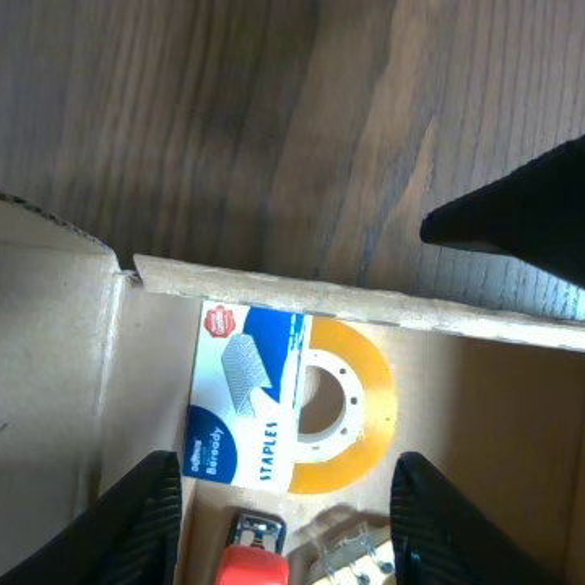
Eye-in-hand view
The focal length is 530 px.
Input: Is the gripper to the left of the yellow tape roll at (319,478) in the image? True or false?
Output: True.
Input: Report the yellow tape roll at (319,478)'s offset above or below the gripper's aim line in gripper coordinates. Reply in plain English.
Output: Move 5.2 cm down.
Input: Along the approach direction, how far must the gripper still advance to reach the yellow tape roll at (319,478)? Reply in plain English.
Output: About 5.2 cm.
